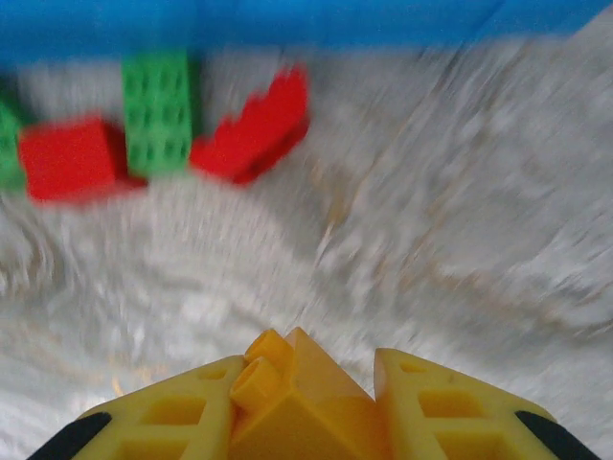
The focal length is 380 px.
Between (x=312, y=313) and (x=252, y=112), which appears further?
(x=312, y=313)

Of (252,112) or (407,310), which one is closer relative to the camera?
(252,112)

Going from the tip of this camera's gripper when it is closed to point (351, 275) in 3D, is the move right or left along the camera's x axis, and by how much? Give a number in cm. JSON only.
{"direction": "right", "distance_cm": 2.1}

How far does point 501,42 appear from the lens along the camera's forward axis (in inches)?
7.35

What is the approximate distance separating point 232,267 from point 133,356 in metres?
0.07

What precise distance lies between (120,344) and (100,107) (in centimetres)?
12.3

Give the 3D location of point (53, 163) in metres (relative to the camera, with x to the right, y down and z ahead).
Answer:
(-0.111, -0.029, 0.162)

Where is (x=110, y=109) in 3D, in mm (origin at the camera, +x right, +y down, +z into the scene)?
(-103, -63, 193)

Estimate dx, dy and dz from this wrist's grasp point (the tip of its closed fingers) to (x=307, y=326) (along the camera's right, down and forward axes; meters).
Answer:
(-0.001, 0.013, 0.095)

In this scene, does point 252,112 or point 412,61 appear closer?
point 252,112

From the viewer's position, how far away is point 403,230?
0.615ft

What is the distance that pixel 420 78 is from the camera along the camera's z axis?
0.19 meters

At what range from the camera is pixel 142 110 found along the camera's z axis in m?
0.17

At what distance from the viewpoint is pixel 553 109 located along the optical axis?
18.6cm

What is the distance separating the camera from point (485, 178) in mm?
186

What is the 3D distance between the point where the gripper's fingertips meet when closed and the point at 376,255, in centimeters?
10.3

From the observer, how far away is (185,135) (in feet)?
0.57

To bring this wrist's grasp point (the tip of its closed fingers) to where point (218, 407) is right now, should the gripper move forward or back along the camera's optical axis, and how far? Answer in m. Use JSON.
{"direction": "back", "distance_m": 0.027}

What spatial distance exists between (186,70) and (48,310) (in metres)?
0.14

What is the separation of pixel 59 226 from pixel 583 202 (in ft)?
0.88

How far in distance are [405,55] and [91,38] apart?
0.14m

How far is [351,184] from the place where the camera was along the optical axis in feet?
0.62

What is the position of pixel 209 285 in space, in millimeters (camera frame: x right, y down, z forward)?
(-50, 28, 190)

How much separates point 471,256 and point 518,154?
5.6 centimetres

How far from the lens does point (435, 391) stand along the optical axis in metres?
0.07
